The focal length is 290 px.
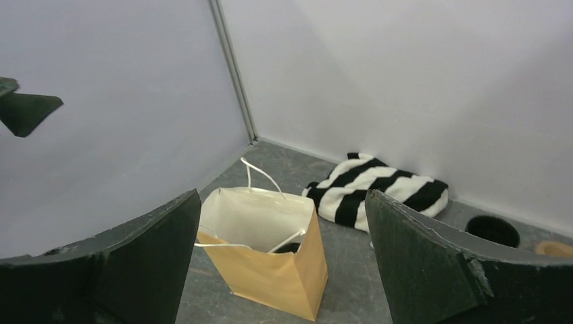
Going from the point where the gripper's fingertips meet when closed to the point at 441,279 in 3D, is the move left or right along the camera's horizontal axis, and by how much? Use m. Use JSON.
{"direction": "right", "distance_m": 0.043}

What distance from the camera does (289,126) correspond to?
1.106 meters

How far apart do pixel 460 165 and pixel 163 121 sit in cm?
88.7

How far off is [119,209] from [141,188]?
0.088 m

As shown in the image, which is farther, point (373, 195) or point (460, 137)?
point (460, 137)

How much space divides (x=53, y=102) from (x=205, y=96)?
640mm

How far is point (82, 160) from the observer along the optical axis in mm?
787

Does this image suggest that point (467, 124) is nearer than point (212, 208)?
No

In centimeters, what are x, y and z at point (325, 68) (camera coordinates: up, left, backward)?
(27.9, -11.9, -86.0)

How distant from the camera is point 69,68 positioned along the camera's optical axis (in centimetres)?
70.7

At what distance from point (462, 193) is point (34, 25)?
1.131 metres

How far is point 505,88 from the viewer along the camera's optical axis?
2.008 ft

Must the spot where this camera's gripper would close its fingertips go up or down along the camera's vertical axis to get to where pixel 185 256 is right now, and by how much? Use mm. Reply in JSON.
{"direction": "down", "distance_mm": 24}

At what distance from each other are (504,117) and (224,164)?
0.884 metres

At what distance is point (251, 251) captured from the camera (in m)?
0.487

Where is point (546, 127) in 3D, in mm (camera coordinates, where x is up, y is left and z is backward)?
(74, -548, -607)

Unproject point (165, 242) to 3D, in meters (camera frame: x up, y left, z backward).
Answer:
(-0.029, 0.043, -0.106)

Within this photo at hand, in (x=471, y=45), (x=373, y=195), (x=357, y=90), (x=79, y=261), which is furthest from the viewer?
(x=357, y=90)

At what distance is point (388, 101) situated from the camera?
0.797 meters

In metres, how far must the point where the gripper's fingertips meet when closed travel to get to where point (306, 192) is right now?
0.750

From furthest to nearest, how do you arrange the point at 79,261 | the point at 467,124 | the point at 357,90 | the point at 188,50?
the point at 188,50 → the point at 357,90 → the point at 467,124 → the point at 79,261

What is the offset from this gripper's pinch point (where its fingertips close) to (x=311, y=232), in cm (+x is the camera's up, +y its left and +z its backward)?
(-11.0, -4.9, -38.5)

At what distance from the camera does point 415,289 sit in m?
0.093

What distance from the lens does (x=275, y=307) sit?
665mm

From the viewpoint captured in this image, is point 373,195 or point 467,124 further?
point 467,124

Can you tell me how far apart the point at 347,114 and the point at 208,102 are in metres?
0.497

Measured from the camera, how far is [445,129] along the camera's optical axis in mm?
743
